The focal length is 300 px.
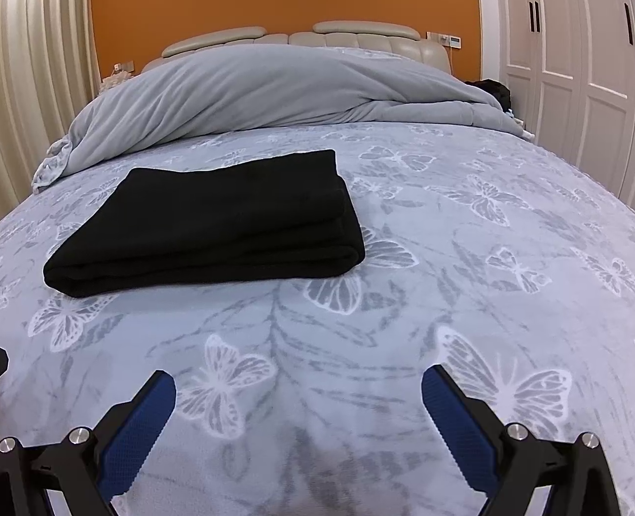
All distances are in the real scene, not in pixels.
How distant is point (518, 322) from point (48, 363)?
396 mm

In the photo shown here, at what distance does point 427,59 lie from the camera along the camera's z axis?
1389mm

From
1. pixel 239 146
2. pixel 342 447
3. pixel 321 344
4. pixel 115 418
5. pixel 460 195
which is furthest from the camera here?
pixel 239 146

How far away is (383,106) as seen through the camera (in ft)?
2.75

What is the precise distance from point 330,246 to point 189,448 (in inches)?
7.05

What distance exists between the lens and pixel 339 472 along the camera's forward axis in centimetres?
12.6

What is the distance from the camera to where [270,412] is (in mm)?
155

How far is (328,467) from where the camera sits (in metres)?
0.13

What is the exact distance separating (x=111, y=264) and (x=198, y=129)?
2.264ft

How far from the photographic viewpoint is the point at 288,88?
0.74 meters

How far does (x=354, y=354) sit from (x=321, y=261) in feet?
0.29

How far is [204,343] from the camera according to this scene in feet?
0.65

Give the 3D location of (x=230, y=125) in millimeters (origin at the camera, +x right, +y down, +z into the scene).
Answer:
(-243, -386, 789)

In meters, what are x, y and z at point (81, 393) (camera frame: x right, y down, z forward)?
(-0.171, 0.096, 0.154)

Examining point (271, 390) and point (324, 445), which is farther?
point (271, 390)

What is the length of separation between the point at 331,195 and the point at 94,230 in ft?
0.83

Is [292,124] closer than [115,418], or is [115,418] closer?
[115,418]

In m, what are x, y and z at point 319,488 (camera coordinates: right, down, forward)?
(0.003, 0.113, 0.119)

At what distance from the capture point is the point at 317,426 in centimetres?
14.8

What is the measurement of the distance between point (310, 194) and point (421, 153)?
420 millimetres

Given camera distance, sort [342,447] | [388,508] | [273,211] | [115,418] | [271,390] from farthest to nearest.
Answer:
[273,211] → [271,390] → [342,447] → [388,508] → [115,418]

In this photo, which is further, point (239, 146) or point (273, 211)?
point (239, 146)

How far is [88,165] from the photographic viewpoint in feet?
2.38
